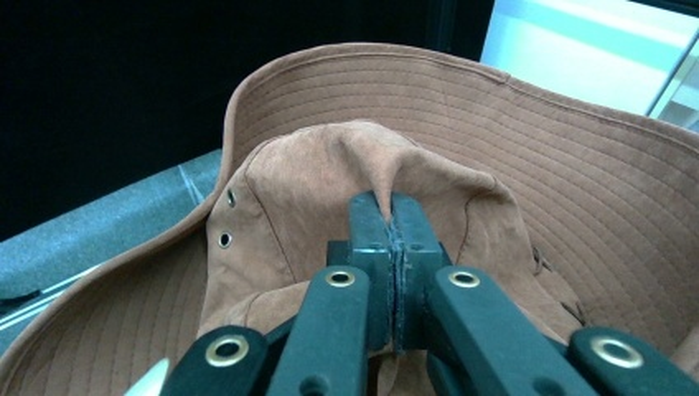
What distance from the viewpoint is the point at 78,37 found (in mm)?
1023

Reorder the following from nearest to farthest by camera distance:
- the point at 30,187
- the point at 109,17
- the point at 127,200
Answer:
1. the point at 109,17
2. the point at 30,187
3. the point at 127,200

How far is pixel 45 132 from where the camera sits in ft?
3.743

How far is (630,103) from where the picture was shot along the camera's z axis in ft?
4.070

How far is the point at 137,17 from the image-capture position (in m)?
1.066

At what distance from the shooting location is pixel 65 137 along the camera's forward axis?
118.3 centimetres

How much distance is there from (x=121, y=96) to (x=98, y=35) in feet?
0.647

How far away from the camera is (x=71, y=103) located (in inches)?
44.15

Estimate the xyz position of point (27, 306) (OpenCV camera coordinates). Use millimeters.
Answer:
(-1098, 366, 1217)

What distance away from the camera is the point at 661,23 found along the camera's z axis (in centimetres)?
107.1

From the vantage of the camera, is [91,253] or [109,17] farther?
[91,253]

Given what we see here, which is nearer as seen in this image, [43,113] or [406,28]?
[43,113]

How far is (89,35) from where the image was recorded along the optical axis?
1.034 meters

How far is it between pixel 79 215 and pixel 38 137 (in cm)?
45.5

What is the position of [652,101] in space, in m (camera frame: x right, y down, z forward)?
(1.019, -0.327, 1.189)

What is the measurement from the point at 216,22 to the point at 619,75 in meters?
1.377

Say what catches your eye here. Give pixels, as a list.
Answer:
- stitched brim (577, 149)

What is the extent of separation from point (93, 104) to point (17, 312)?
748 millimetres
